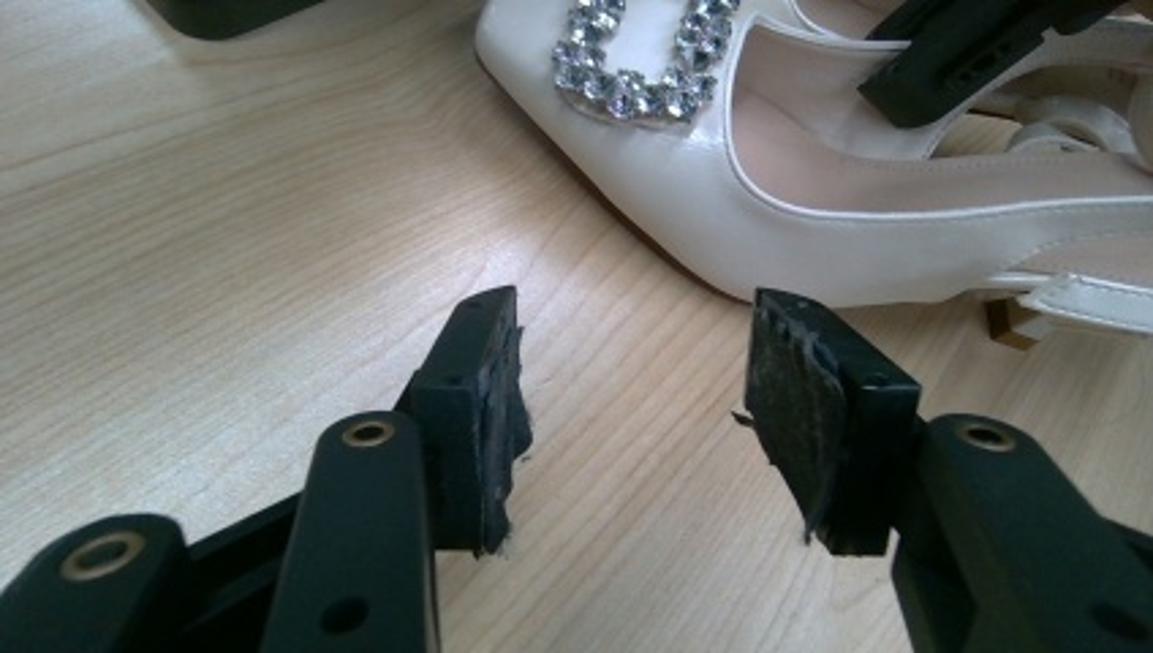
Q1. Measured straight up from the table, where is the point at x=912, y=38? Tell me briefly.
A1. Relative to the table, the height of the point at x=912, y=38 is 52 mm.

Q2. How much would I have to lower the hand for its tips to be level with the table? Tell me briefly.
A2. The fingertips are 44 mm off the table.

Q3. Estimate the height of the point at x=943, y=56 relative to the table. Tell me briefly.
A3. The point at x=943, y=56 is 56 mm above the table.

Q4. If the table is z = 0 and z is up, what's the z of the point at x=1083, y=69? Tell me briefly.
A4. Relative to the table, the height of the point at x=1083, y=69 is 58 mm.

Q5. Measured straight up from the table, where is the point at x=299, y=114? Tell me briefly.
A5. The point at x=299, y=114 is 0 mm above the table.

